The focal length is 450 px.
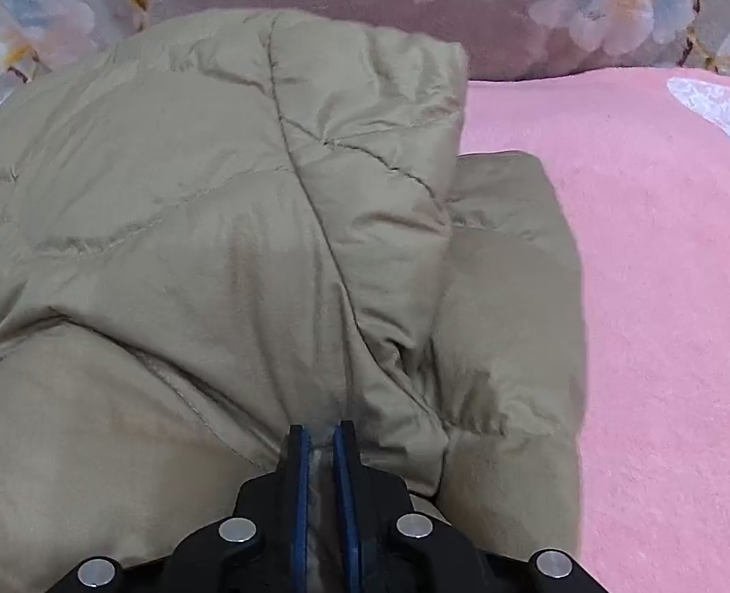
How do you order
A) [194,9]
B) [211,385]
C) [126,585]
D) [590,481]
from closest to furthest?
1. [126,585]
2. [211,385]
3. [590,481]
4. [194,9]

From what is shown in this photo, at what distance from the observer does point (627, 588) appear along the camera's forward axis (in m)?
0.10

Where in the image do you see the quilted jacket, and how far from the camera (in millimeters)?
[180,277], 104 millimeters

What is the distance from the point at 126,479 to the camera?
0.263 feet

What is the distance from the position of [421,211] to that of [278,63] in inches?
3.14

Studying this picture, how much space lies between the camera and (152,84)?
0.485ft

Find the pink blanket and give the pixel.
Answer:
(714,350)

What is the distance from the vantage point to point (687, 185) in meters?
0.23

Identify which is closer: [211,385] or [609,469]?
[211,385]

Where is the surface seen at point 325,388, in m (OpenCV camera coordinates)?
(-0.010, 0.022, 0.110)

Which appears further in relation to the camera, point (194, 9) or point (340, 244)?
point (194, 9)

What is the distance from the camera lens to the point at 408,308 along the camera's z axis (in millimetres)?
116

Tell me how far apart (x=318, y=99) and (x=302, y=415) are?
3.81 inches

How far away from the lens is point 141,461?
0.09 meters

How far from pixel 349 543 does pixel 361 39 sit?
15.9 cm

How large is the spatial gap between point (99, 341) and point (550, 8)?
43.0 cm

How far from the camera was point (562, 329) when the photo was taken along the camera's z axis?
0.13 meters

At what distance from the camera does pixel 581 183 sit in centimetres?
23.5

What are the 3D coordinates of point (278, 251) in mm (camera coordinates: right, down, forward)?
(-21, -11, 110)
